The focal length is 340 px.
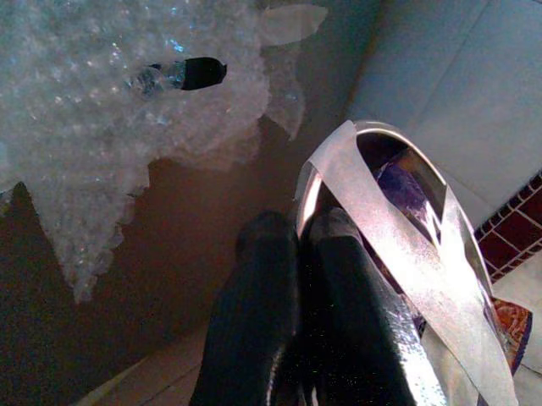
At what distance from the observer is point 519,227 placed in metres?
0.416

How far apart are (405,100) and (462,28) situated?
10.7cm

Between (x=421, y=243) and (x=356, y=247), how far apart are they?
71 millimetres

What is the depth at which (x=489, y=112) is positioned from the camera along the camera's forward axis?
40.2 cm

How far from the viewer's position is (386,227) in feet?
0.385

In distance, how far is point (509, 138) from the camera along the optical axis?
0.396 metres

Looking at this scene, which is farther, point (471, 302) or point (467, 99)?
point (467, 99)

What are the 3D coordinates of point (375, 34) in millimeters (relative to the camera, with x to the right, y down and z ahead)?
(141, -222, 460)

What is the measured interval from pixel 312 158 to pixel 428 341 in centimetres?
7.1

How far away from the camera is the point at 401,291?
0.112 meters

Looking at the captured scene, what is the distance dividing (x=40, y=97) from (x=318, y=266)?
0.450 feet

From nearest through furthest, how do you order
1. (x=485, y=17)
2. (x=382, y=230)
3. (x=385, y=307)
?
(x=385, y=307) < (x=382, y=230) < (x=485, y=17)

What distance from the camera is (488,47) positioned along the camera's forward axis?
0.378 m

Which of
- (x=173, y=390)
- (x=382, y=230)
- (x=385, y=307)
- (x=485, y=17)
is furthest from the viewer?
(x=173, y=390)

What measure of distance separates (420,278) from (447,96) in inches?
15.16

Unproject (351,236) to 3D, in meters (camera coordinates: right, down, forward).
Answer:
(0.019, 0.008, 0.080)

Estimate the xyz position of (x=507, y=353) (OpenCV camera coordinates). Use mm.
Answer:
(104, 68, 151)

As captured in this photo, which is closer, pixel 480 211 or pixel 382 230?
pixel 382 230

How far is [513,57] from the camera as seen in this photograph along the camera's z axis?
365 millimetres

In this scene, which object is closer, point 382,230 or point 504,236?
point 382,230

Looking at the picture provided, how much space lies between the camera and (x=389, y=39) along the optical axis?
0.450 meters

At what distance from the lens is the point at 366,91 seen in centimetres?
50.9

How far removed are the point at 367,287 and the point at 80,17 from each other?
0.442 ft
